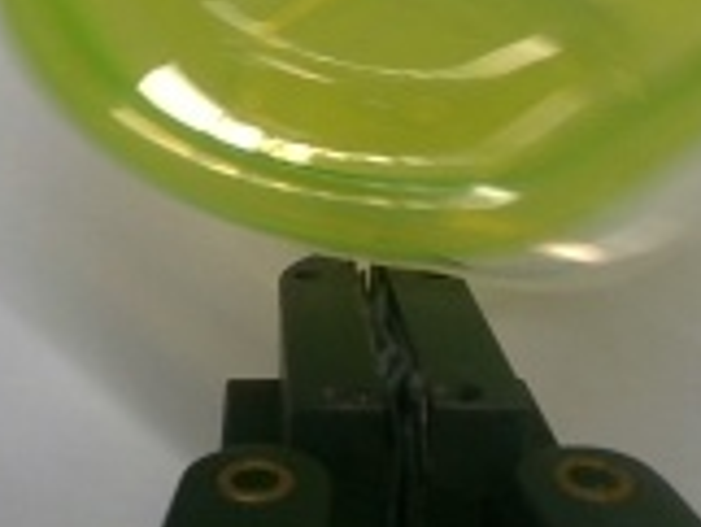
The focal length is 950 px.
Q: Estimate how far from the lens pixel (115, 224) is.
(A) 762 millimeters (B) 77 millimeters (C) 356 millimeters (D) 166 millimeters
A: D
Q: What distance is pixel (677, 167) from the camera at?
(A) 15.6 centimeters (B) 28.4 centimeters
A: A
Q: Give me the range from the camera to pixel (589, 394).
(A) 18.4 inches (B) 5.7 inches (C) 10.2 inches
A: B
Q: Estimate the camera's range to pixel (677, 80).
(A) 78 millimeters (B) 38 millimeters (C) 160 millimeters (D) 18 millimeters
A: C
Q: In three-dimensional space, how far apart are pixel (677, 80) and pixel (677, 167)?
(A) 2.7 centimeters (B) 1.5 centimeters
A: B
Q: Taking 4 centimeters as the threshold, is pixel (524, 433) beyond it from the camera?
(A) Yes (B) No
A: A
